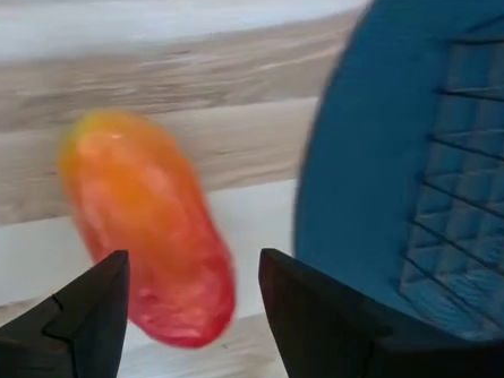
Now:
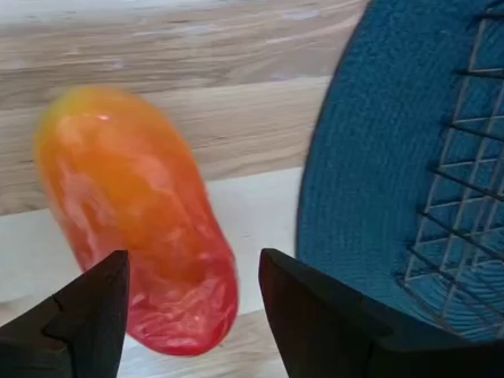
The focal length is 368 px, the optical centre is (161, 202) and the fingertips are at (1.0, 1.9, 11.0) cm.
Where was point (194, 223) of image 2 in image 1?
[194, 226]
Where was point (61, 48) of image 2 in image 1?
[80, 76]
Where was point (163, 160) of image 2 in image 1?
[168, 172]
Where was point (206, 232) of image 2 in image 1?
[205, 233]
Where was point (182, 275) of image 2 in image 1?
[187, 272]
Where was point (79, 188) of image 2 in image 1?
[95, 197]
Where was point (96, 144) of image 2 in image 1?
[110, 158]
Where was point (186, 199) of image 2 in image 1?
[187, 205]
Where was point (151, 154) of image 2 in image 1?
[157, 167]
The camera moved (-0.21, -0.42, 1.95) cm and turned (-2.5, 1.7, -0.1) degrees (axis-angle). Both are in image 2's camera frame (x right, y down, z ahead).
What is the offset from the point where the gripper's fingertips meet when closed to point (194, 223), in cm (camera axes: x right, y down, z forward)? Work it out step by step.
Same point in image 1: (194, 226)
Lens distortion: small
With the camera's turn undone = (194, 226) rotated by (2.5, -1.7, 0.1) degrees = (183, 210)
Shift in y = 210 - 223 = -13 px
Pixels from centre = 210 - 202 = 8 px
Depth = (focal length · move down - pixels from centre · move ahead) / shift = (368 · (-0.42) - 8 · 1.95) / (-13) = (-154.56 - 15.6) / (-13) = -170.16 / (-13) = 13.1 cm
Right of the camera = (x - centre x) · depth / focal length = (194 - 161) · 13.1 / 368 = 1.2 cm
Down from the camera = (y - centre y) · depth / focal length = (223 - 202) · 13.1 / 368 = 0.7 cm
Offset = (right, down, depth) - fingertips = (1.2, 0.7, 13.1) - (1.0, 1.9, 11.0) = (0.2, -1.2, 2.1) cm
Is that point where the fingertips would close? no
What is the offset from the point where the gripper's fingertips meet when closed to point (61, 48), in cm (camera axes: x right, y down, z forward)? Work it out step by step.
Same point in image 1: (80, 76)
Lens distortion: small
With the camera's turn undone = (80, 76) rotated by (2.5, -1.7, 0.1) degrees = (67, 57)
Shift in y = 57 - 48 = 9 px, too small to triangulate
Depth by eye ≈ 13.9 cm
Right of the camera = (x - centre x) · depth / focal length = (61 - 161) · 13.9 / 368 = -3.8 cm
Down from the camera = (y - centre y) · depth / focal length = (48 - 202) · 13.9 / 368 = -5.8 cm
Offset = (right, down, depth) - fingertips = (-3.8, -5.8, 13.9) - (1.0, 1.9, 11.0) = (-4.8, -7.7, 2.9) cm
Is that point where the fingertips would close? no
